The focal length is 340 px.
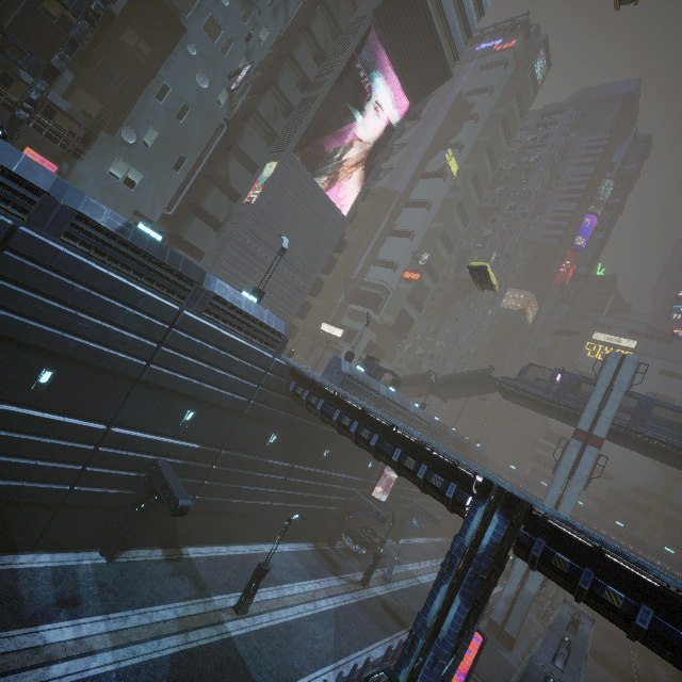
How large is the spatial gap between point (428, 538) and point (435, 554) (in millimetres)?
4812

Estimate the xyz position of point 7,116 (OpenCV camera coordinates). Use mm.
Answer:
(-18250, -12293, 18688)

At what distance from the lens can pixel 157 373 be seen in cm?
1559

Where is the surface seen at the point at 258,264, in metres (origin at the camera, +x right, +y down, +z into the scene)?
(-7.18, -6.63, 29.66)

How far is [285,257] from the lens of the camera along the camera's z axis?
31.2 metres

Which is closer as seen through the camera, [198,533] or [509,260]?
[198,533]

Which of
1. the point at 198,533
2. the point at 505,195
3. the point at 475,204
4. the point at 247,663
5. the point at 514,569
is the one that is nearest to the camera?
the point at 247,663

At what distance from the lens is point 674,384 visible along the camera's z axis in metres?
78.9

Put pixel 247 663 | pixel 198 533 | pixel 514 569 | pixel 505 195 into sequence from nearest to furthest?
pixel 247 663, pixel 198 533, pixel 514 569, pixel 505 195

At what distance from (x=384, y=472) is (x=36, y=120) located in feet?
119

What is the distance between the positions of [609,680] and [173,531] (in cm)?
4749

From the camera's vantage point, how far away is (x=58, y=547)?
49.4 ft

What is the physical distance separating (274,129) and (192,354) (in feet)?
78.2

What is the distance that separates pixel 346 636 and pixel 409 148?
7164 cm

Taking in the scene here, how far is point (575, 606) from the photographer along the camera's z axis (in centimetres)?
3203

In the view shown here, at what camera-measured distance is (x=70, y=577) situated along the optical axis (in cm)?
1427

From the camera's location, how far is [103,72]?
24125mm

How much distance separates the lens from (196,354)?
16.6 metres

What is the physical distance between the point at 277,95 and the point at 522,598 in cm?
4785

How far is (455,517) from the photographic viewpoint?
51250 mm

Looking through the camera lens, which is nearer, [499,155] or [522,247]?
[499,155]

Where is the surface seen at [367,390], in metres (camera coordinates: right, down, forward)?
(2.11, 4.01, 27.58)

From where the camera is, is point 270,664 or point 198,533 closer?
point 270,664
